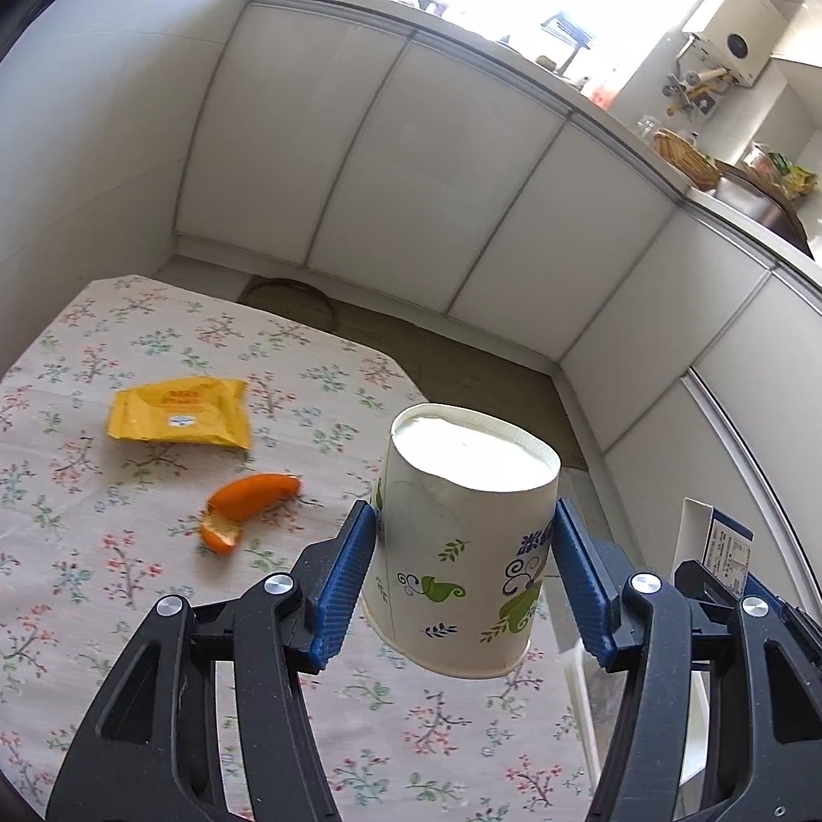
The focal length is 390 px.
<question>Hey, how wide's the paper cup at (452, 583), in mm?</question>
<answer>50 mm</answer>
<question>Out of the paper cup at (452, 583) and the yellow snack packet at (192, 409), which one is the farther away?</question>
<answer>The yellow snack packet</answer>
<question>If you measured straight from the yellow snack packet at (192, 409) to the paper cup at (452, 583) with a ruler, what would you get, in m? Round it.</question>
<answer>0.29 m</answer>
